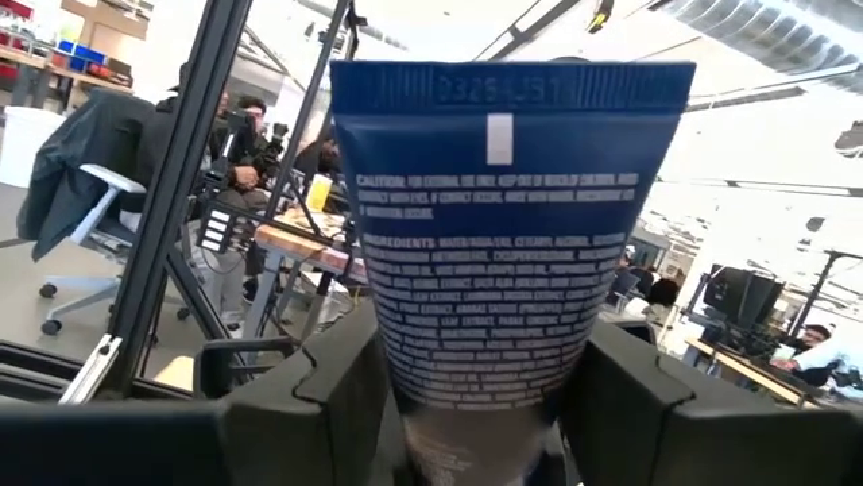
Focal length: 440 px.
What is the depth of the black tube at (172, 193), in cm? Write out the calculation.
Actual size ≈ 3.7 cm
Opposite edges: (152, 187), (185, 197)
Size in pixels = √((185 − 152)² + (197 − 187)²) = 34 px
Depth = focal length × actual size ÷ size in pixels = 440 × 3.7 ÷ 34 = 47.9 cm
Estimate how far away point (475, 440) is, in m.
0.082
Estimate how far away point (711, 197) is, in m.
4.318
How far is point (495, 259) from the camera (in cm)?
6.3
